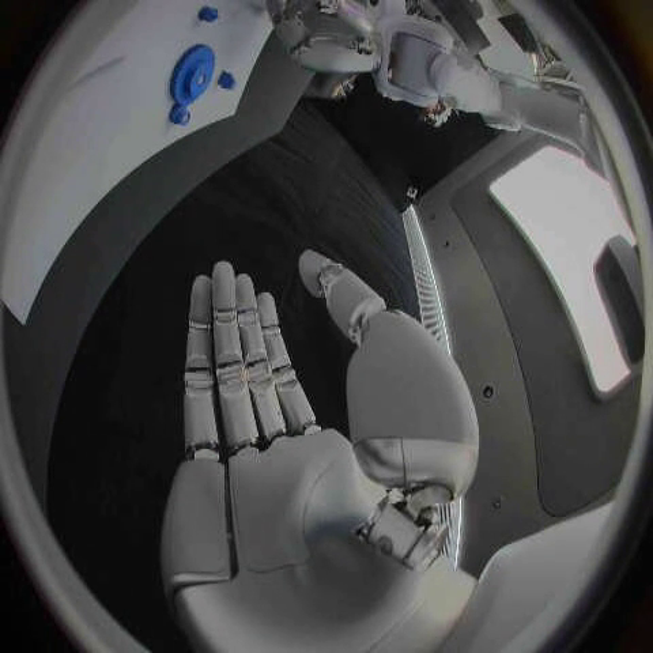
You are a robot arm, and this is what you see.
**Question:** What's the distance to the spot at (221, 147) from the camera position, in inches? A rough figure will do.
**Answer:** 11 inches

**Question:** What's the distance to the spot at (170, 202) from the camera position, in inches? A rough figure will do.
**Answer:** 9 inches

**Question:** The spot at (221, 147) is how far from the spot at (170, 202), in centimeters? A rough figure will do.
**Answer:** 15 centimeters

